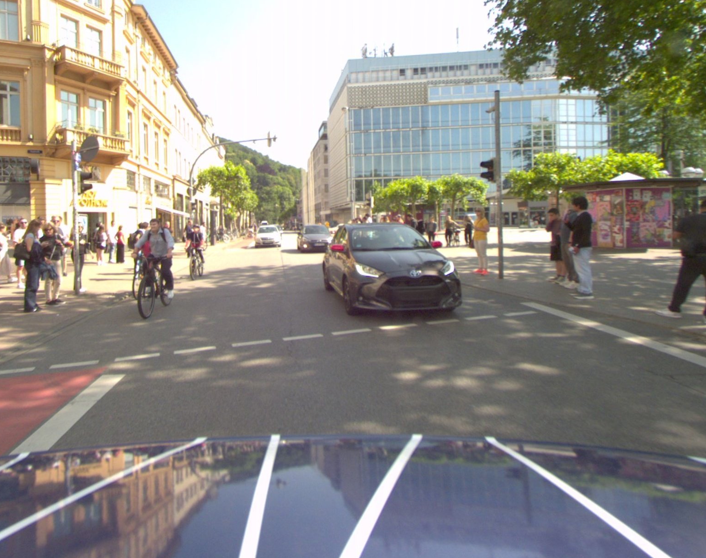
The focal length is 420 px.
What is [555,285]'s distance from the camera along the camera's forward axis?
1042cm

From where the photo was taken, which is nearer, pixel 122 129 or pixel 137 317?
pixel 137 317

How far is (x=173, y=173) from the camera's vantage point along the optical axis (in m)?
34.1

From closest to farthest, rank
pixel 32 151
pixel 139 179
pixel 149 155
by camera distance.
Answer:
1. pixel 32 151
2. pixel 139 179
3. pixel 149 155

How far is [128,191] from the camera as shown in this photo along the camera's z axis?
75.1 ft

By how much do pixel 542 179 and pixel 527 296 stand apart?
16076 millimetres

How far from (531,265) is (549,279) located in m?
3.21

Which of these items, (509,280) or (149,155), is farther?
(149,155)

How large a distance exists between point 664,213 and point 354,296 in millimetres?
17631

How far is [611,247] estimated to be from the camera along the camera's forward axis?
19995 mm

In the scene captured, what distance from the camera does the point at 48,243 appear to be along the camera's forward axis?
23.5ft

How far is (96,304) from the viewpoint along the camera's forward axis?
27.8 feet

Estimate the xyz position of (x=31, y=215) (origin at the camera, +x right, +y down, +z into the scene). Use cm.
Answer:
(-1605, -300, 1804)

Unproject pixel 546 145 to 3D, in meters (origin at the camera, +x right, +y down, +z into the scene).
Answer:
(31.30, -22.67, 75.14)

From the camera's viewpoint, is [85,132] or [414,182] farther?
[414,182]

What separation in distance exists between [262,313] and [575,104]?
276 feet

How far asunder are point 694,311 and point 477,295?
321cm

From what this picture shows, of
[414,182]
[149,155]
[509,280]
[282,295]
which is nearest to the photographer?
[282,295]

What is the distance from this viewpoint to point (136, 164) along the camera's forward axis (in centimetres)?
2454

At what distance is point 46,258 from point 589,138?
8631 centimetres

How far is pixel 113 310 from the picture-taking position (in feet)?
26.4

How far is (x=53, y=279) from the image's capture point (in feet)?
24.3

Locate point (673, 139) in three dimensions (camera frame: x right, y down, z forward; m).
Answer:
(38.86, -17.84, 58.80)
